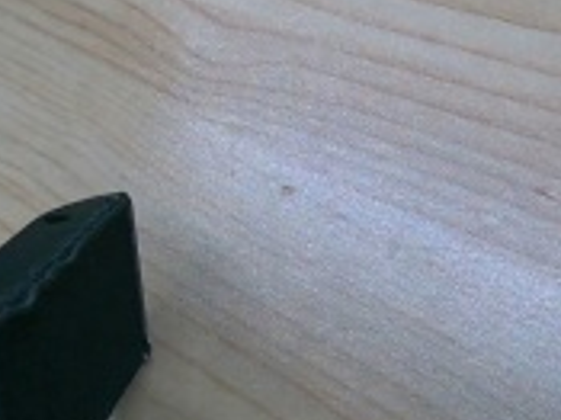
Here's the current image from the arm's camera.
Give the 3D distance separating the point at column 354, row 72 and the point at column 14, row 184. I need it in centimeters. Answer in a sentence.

A string stretched from the point at column 354, row 72 to the point at column 14, row 184 would measure 5.9 cm.

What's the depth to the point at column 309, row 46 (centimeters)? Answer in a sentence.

From the lens, the point at column 309, row 46 is about 12.6 cm away.

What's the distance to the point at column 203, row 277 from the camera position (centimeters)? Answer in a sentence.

The range from the camera to the point at column 203, row 277 is 10.8 cm.

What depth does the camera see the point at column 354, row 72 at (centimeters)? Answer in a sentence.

The depth of the point at column 354, row 72 is 12.2 cm.

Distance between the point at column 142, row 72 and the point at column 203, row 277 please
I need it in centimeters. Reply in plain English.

Straight-line distance, the point at column 142, row 72 to the point at column 203, row 277: 4.1 cm.

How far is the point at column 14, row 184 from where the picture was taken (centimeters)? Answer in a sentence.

The point at column 14, row 184 sits 11.9 cm from the camera.

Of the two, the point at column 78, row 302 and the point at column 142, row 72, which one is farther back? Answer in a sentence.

Checking the point at column 78, row 302 against the point at column 142, row 72, the farther from the camera turns out to be the point at column 142, row 72.

